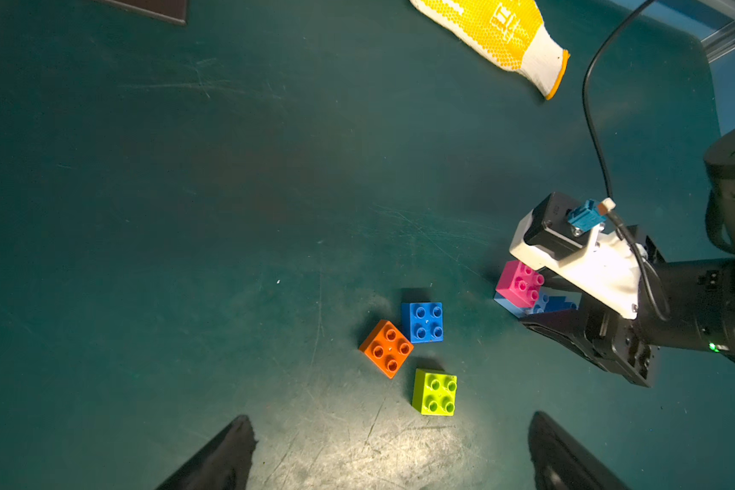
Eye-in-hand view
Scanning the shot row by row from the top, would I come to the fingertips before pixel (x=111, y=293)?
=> No.
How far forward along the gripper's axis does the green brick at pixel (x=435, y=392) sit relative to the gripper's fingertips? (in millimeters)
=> 101 mm.
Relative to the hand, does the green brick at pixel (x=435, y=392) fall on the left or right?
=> Right.
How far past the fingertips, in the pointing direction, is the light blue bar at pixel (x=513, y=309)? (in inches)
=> 6.6 in.
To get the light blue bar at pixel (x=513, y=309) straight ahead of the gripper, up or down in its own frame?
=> Down.
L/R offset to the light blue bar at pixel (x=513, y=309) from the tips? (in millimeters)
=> 122 mm to the right.
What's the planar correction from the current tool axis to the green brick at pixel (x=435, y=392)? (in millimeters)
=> 37 mm to the right and 121 mm down.
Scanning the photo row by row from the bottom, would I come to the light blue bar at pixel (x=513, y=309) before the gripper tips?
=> No.
